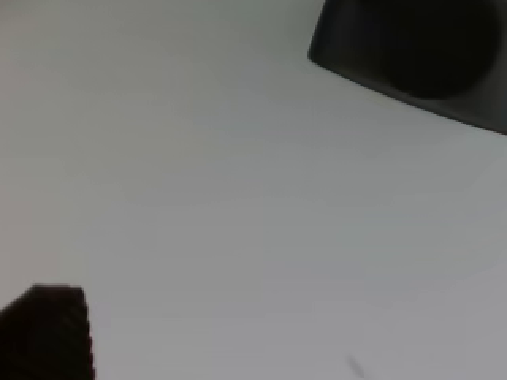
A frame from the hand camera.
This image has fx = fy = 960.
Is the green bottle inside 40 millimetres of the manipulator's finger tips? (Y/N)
N
